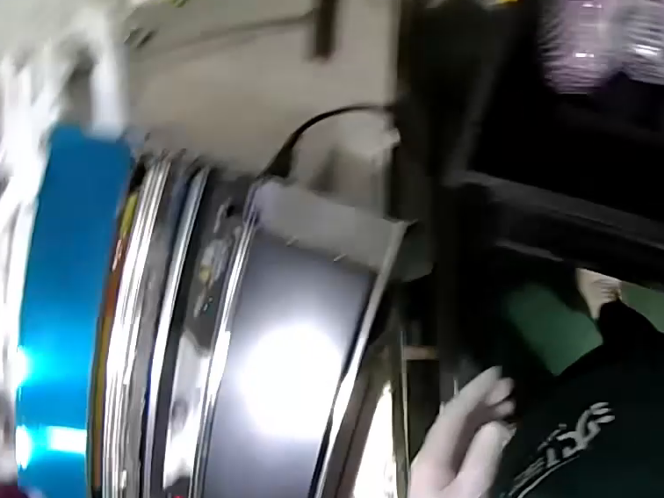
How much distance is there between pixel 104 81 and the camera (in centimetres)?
70.1

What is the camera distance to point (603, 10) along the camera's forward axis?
53.6 centimetres

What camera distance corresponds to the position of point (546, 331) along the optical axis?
1.160 meters

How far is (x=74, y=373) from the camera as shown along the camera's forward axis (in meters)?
0.549

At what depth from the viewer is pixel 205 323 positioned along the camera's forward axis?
0.549 m

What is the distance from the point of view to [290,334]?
0.523m

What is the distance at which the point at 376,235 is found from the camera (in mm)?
491

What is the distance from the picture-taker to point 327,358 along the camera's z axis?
0.515m

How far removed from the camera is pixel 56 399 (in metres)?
0.574
